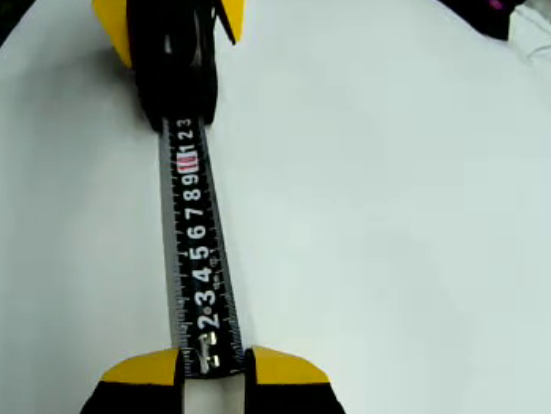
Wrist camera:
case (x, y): 172,37
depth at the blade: 5.4 inches
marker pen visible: no
